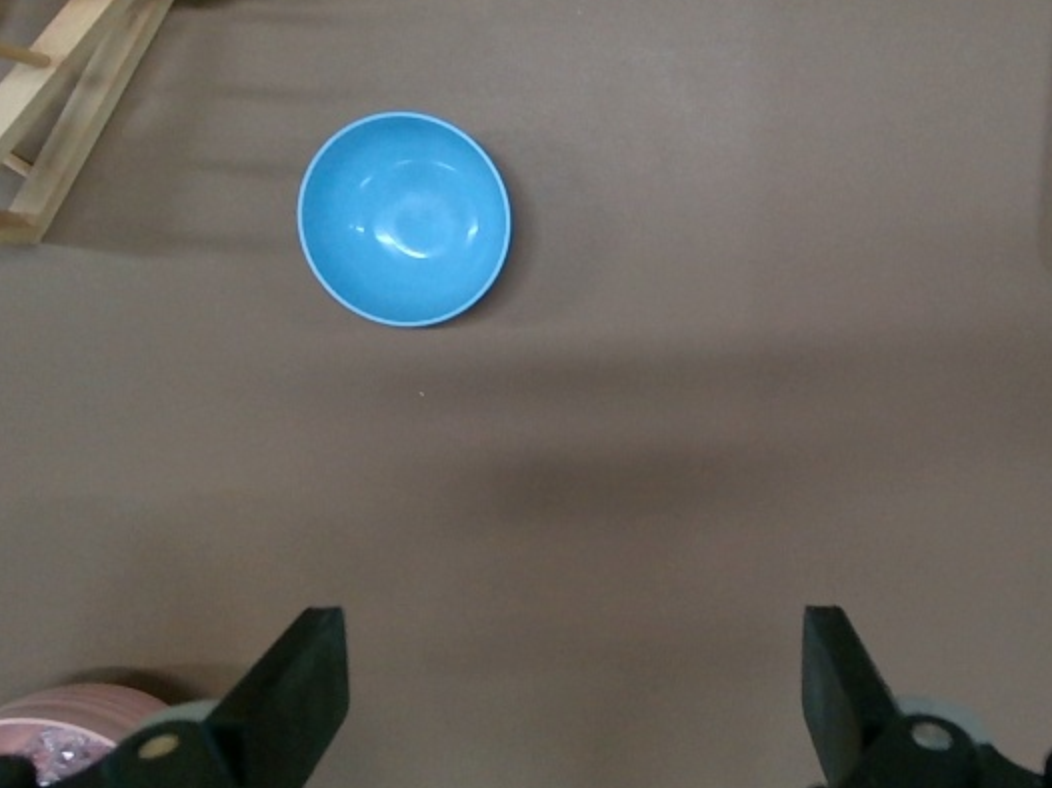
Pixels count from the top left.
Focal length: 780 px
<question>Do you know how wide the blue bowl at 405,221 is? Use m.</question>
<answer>0.134 meters</answer>
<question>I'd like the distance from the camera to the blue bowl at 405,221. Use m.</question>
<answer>0.532 meters</answer>
